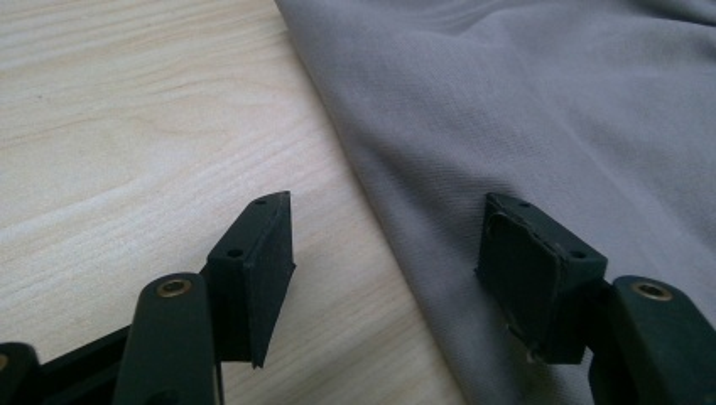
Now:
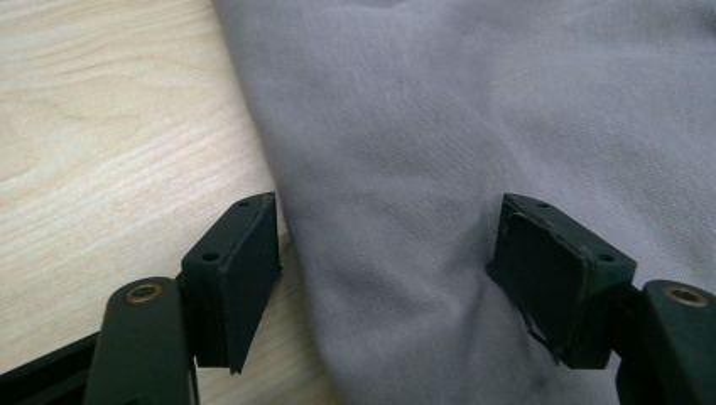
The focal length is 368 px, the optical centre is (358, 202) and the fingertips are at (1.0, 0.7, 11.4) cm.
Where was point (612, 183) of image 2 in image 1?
[648, 183]
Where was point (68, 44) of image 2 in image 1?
[155, 67]
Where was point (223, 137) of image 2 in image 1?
[305, 148]
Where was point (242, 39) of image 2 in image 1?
[335, 60]
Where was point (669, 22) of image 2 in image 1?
[672, 49]
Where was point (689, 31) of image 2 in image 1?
[689, 56]
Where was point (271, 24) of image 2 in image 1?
[364, 46]
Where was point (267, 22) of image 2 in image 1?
[360, 45]
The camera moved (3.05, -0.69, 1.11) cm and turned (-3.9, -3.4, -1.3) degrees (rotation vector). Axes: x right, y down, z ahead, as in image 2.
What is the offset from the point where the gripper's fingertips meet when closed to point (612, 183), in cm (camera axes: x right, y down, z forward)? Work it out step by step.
Match in image 1: (648, 183)
Lens distortion: small
Corrected for the turn = (648, 183) rotated by (3.9, 3.4, 1.3) degrees = (688, 163)
Disparity in x = 688 − 612 = 76 px
Pixels from centre = 688 − 358 = 330 px
Depth = (focal length × move right − pixels from centre × move ahead) ÷ disparity = (368 × 3.05 − 330 × 1.11) ÷ 76 = (1122.4 − 366.3) ÷ 76 = 756.1 ÷ 76 = 9.9 cm
Right of the camera = (x − centre x) × depth ÷ focal length = (612 − 358) × 9.9 ÷ 368 = 6.8 cm
Down from the camera = (y − centre y) × depth ÷ focal length = (183 − 202) × 9.9 ÷ 368 = -0.5 cm
Offset = (right, down, depth) − fingertips = (6.8, -0.5, 9.9) − (1.0, 0.7, 11.4) = (5.8, -1.2, -1.5) cm
Between the fingers? no
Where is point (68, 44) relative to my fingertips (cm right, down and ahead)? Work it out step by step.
Match in image 1: (155, 67)
Lens distortion: small
Corrected for the turn = (155, 67) rotated by (3.9, 3.4, 1.3) degrees = (181, 38)
Disparity in x = 181 − 68 = 113 px
Pixels from centre = 181 − 358 = -177 px
Depth = (focal length × move right − pixels from centre × move ahead) ÷ disparity = (368 × 3.05 − (-177) × 1.11) ÷ 113 = (1122.4 − (-196.47)) ÷ 113 = 1318.87 ÷ 113 = 11.7 cm
Right of the camera = (x − centre x) × depth ÷ focal length = (68 − 358) × 11.7 ÷ 368 = -9.2 cm
Down from the camera = (y − centre y) × depth ÷ focal length = (44 − 202) × 11.7 ÷ 368 = -5.0 cm
Offset = (right, down, depth) − fingertips = (-9.2, -5.0, 11.7) − (1.0, 0.7, 11.4) = (-10.2, -5.7, 0.3) cm
Between the fingers? no
